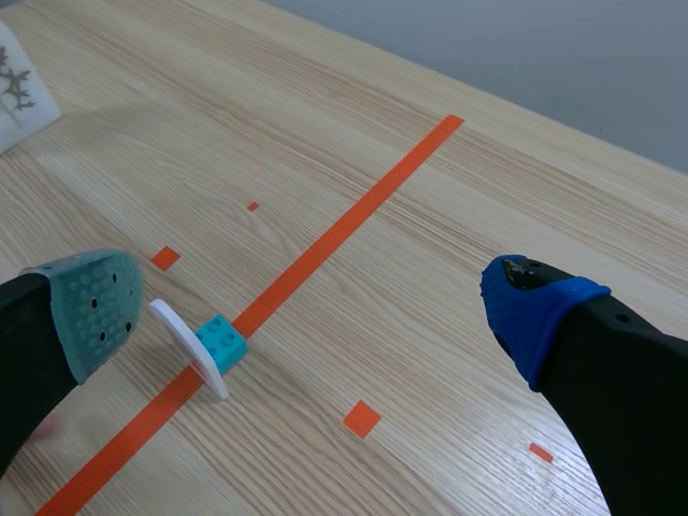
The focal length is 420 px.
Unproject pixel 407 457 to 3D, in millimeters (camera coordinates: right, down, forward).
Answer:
(37, 132, 274)

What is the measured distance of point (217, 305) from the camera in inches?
13.24

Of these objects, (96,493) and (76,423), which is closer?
(96,493)

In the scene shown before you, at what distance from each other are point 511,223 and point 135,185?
360mm

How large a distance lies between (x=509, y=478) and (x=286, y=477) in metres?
0.142

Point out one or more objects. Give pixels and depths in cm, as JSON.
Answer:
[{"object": "dark branching drawing", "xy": [16, 88], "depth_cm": 42.4}]

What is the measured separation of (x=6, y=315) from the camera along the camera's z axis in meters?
0.075

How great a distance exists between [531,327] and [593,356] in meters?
0.018

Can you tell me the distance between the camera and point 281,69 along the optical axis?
0.516 meters

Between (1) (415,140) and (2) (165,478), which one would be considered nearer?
(2) (165,478)

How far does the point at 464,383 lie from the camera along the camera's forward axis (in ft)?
0.988

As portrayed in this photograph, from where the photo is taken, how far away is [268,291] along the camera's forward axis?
13.51 inches

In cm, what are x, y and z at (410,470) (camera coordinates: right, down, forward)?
(3.8, 13.9, 27.0)

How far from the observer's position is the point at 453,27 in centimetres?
94.0

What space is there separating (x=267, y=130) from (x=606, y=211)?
1.143ft

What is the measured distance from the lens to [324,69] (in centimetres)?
51.5

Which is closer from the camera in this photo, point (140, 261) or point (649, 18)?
point (140, 261)

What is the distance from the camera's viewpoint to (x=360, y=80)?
50.2 cm
